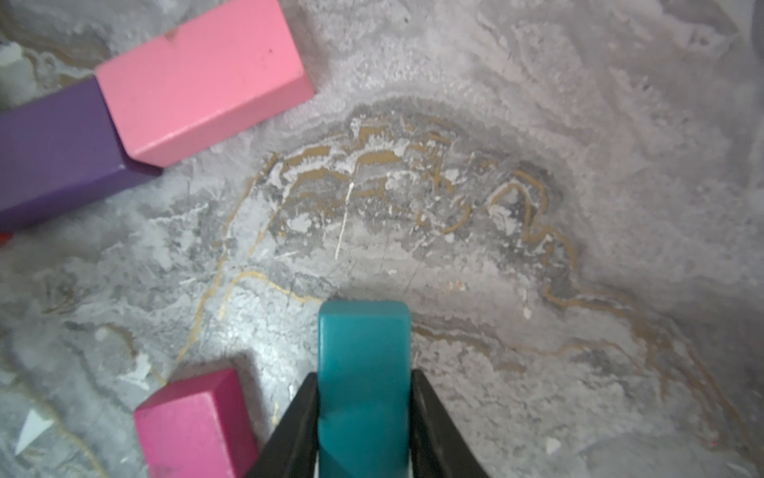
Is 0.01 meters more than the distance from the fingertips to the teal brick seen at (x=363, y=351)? no
